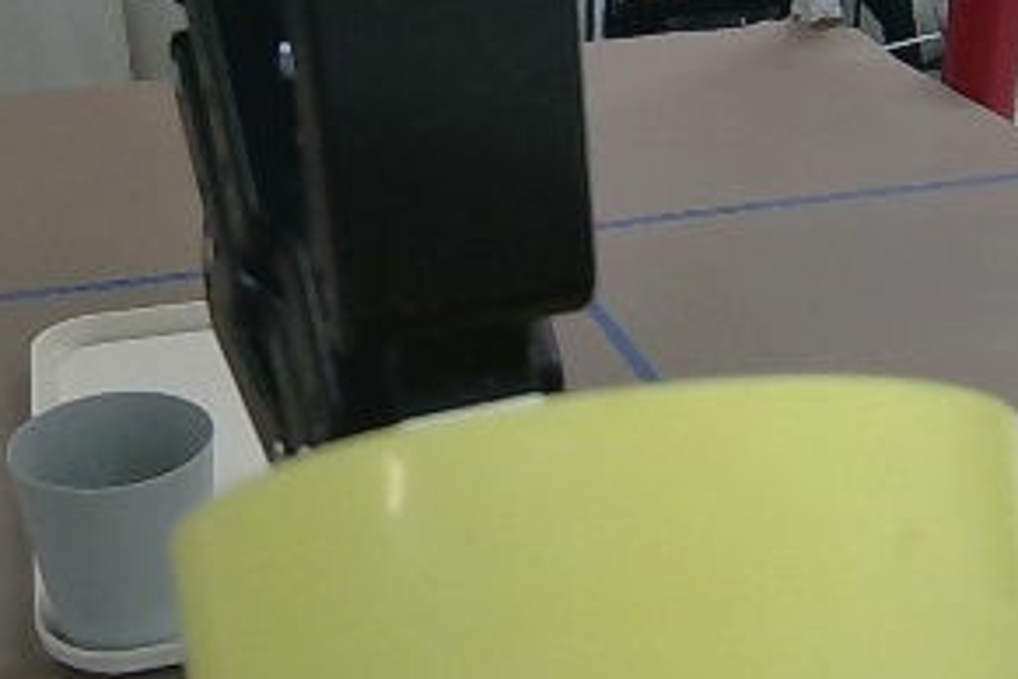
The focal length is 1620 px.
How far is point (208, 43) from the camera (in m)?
0.220
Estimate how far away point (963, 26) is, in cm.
133.0
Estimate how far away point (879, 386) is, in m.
0.121
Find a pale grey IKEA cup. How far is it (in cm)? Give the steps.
Location: (106, 467)
Opposite edges: (110, 393), (110, 649)
Apparent span = 649 - 393 = 256 px
Physical span ≈ 10.1 cm
Distance from the camera = focal length * physical span / apparent span = 1620 * 10.1 / 256 = 63.9 cm
